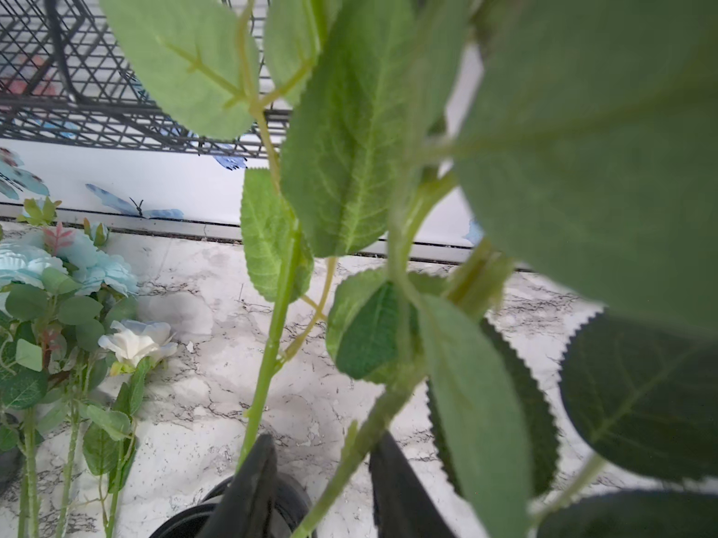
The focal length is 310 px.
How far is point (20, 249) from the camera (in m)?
0.293
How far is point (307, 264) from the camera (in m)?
0.108
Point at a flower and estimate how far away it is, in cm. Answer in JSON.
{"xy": [139, 341], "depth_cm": 33.9}
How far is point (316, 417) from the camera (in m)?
0.349
